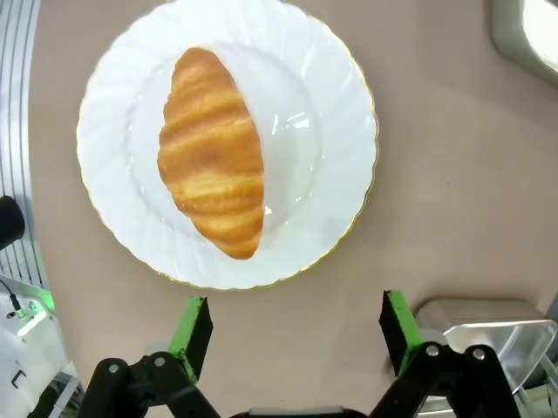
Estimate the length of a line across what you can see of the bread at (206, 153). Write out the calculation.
Actual size: about 6.6 cm
Endpoints: (159, 153), (261, 153)
Apparent size = 261 - 159 = 102 px
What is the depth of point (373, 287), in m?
0.261
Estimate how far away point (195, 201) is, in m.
0.191
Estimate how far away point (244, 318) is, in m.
0.275
